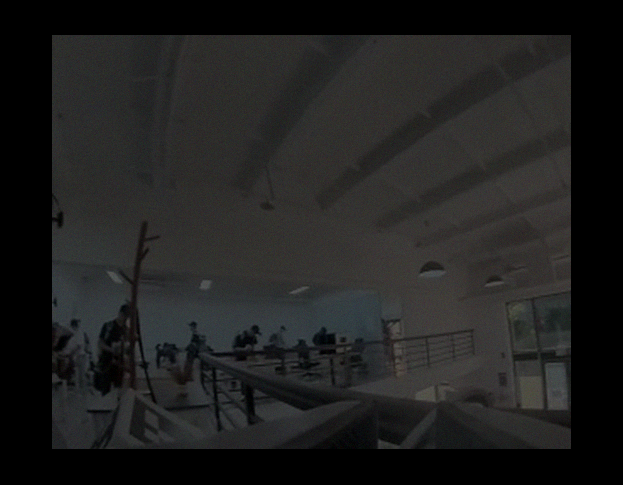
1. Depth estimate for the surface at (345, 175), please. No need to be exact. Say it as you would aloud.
four hundred forty-four centimetres
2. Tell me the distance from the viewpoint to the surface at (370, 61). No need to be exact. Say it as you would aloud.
two hundred forty-three centimetres
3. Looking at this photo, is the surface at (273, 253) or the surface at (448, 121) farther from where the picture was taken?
the surface at (273, 253)
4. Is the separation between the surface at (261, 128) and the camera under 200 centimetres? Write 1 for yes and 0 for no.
0
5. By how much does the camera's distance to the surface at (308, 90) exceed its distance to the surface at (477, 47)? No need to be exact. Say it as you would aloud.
eighty-four centimetres
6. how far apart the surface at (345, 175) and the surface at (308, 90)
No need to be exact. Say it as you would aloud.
one hundred eighty-five centimetres
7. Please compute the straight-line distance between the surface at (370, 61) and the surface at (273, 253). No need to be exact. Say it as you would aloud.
three hundred forty-four centimetres
